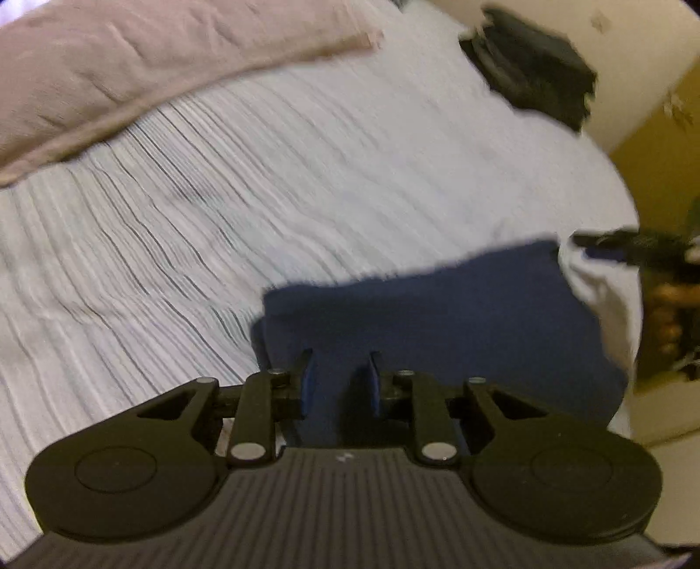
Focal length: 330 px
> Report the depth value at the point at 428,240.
27.7 centimeters
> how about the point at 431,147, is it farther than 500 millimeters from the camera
no
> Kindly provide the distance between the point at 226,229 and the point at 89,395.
15.2 centimeters
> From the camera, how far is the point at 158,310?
18.4 centimeters
